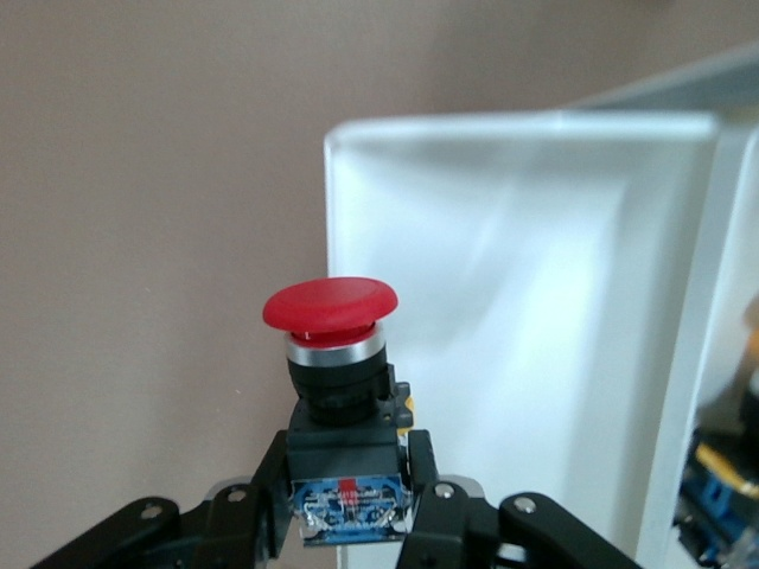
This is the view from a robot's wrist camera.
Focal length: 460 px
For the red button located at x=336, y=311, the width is 37 millimeters.
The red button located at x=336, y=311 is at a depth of 131 millimeters.
